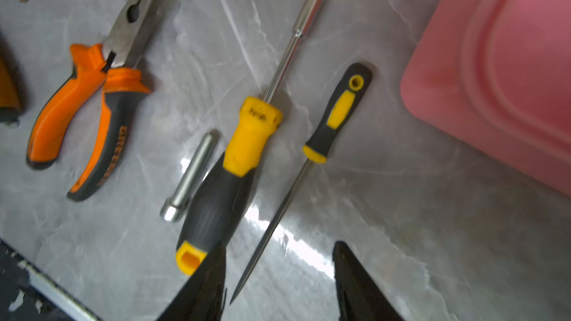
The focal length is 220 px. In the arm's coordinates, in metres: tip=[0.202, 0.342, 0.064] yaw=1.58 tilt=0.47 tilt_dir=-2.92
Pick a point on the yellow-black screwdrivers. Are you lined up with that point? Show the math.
Yellow-black screwdrivers: at (237, 167)
Spot straight below the gripper: (284, 209)
Offset right in the picture: about -0.027 m
Offset up in the picture: about 0.031 m
Picture right, in the arm's axes = (cos(yaw), sin(yaw)) = (cos(1.58), sin(1.58)) = (-0.009, 1.000)
Picture up, in the arm's axes = (-sin(yaw), cos(yaw)) = (-1.000, -0.009)
Move = offset right * picture right + offset up * picture up = -0.027 * (-0.009, 1.000) + 0.031 * (-1.000, -0.009) = (-0.031, -0.027) m
New position = tip + move = (0.202, 0.342) + (-0.031, -0.027) = (0.171, 0.315) m
Length of the move = sqrt((-0.031)^2 + (-0.027)^2) = 0.041 m
Lined up (within 0.02 m)? 0.041 >= 0.02, so no
